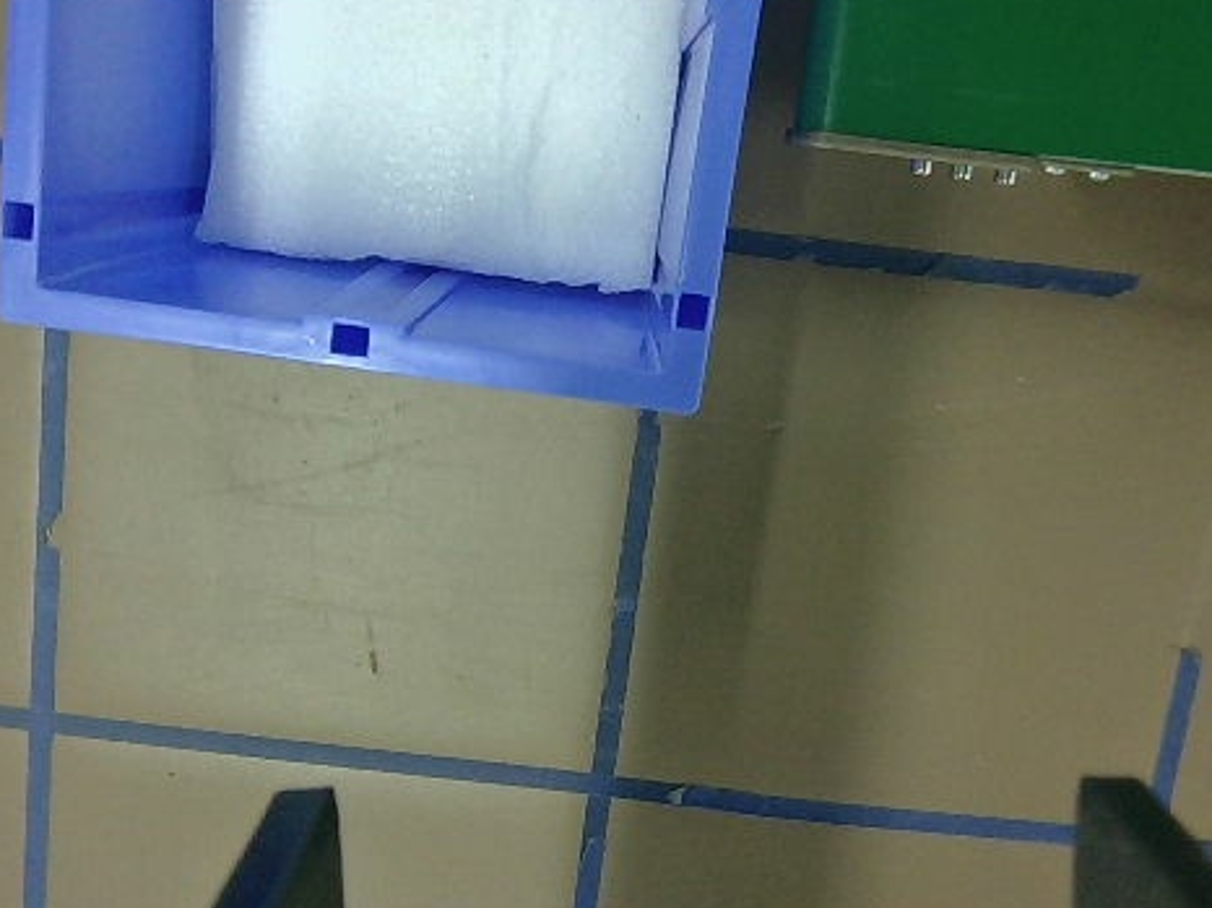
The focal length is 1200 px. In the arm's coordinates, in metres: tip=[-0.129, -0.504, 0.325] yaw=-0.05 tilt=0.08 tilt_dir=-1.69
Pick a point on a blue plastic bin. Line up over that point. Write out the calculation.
Blue plastic bin: at (110, 24)
Where the gripper would land: (641, 374)
Offset right in the image ≈ -0.159 m
Offset up in the image ≈ 0.125 m
Image right, in the arm's axes = (cos(yaw), sin(yaw)) = (cos(-0.05), sin(-0.05)) = (0.999, -0.050)
Image up, in the arm's axes = (-sin(yaw), cos(yaw)) = (0.050, 0.999)
Move = offset right * image right + offset up * image up = -0.159 * (0.999, -0.050) + 0.125 * (0.050, 0.999) = (-0.153, 0.133) m
New position = tip + move = (-0.129, -0.504) + (-0.153, 0.133) = (-0.282, -0.371) m
Distance to move = sqrt((-0.153)^2 + 0.133^2) = 0.203 m
Lined up already (within 0.02 m)? 0.203 >= 0.02, so no
